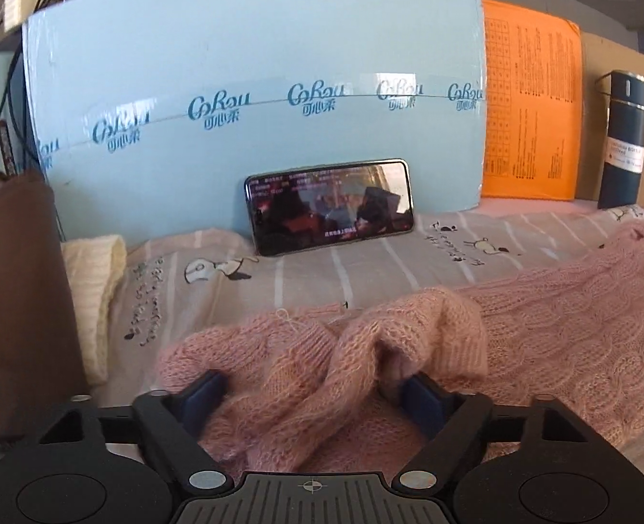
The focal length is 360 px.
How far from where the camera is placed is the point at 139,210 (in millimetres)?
293

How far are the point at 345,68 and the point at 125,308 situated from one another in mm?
280

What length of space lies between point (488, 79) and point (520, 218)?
19.3 cm

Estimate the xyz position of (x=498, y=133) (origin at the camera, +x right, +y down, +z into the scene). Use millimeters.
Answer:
(243, -181, 431)

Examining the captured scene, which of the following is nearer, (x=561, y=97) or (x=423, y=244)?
(x=423, y=244)

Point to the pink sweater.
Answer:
[409, 341]

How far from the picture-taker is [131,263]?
0.924 ft

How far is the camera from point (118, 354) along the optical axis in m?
0.200

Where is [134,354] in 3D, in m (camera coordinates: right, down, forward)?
(-0.118, 0.057, 0.199)

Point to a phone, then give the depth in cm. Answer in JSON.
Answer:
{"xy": [330, 207], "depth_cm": 33.4}

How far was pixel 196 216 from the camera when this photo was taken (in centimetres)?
31.4

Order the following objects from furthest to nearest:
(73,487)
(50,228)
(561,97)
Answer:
(561,97) > (50,228) > (73,487)

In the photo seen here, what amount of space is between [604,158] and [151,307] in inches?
25.32

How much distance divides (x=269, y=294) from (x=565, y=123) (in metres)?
0.488

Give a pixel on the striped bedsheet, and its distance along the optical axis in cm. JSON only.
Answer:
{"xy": [313, 269], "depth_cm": 28.3}

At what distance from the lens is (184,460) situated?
62 millimetres

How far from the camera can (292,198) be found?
0.324 metres

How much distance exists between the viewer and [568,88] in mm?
389

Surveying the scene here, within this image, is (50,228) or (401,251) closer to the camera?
(50,228)

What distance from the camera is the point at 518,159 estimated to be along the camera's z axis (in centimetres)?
44.5
